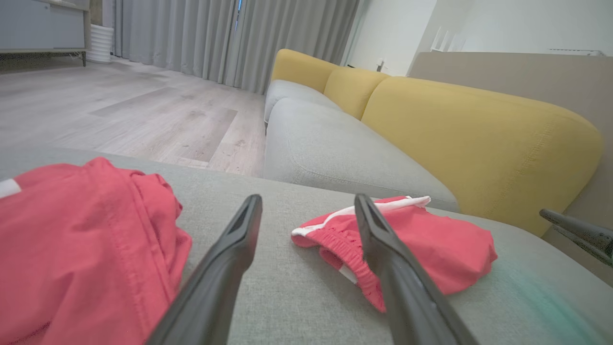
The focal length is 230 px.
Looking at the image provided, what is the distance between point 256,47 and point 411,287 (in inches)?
143.80

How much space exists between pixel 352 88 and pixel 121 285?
6.334ft

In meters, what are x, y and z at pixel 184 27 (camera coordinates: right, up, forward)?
(-1.549, 1.989, 2.888)

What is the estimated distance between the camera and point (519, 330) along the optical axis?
229 millimetres

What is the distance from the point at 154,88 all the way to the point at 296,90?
1.288 m

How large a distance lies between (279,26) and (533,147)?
3294mm

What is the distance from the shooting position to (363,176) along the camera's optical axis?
62.2 cm

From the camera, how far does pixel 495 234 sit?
446mm

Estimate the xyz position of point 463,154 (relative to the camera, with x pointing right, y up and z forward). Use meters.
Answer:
(0.533, 0.100, 0.786)

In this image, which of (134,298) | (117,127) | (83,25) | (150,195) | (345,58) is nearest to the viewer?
(134,298)

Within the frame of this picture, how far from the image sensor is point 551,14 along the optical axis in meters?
1.082

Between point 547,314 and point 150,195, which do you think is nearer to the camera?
point 150,195

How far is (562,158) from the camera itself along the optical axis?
60.3cm

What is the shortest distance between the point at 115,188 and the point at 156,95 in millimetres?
2191

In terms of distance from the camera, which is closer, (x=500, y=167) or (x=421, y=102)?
(x=500, y=167)

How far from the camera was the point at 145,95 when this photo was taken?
72.00 inches

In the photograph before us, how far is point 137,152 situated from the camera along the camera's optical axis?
1.041 meters

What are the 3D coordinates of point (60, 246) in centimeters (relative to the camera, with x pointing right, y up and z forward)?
(-13.2, -3.4, 11.9)

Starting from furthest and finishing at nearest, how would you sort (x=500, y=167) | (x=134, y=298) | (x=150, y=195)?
(x=500, y=167), (x=150, y=195), (x=134, y=298)

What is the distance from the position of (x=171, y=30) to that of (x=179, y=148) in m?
2.654

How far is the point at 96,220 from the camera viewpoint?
0.459 feet

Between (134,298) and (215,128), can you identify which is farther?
(215,128)

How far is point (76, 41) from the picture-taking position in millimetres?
1861
